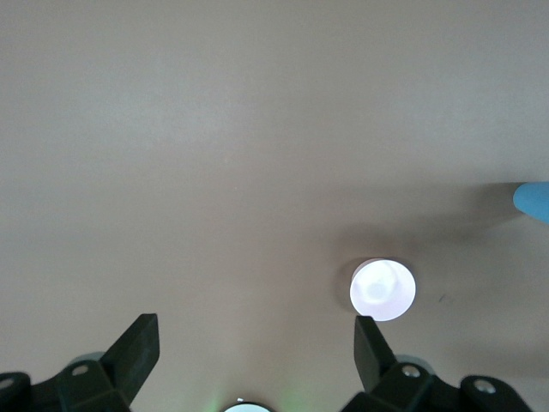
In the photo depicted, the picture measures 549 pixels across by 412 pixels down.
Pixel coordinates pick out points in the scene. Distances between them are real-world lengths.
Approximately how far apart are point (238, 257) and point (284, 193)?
0.500 feet

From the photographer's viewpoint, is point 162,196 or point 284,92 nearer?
point 284,92

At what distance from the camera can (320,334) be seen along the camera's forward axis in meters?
0.670

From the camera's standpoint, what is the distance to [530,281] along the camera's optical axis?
641 mm

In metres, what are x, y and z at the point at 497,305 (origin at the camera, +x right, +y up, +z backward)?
(0.435, -0.189, -0.651)

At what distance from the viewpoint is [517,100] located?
0.579m

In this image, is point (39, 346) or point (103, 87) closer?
point (103, 87)

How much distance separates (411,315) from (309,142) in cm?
39.7

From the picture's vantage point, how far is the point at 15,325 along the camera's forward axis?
67.9 cm

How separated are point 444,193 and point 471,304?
233 mm

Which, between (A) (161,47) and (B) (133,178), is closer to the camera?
(A) (161,47)

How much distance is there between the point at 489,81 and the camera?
1.882 ft

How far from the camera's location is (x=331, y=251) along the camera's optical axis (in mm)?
637

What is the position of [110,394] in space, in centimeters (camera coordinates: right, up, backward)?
(-4.6, -5.0, -9.0)

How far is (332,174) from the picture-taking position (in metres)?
0.609

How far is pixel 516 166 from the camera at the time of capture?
1.970 feet

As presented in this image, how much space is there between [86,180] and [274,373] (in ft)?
1.753

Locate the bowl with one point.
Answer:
[382, 290]
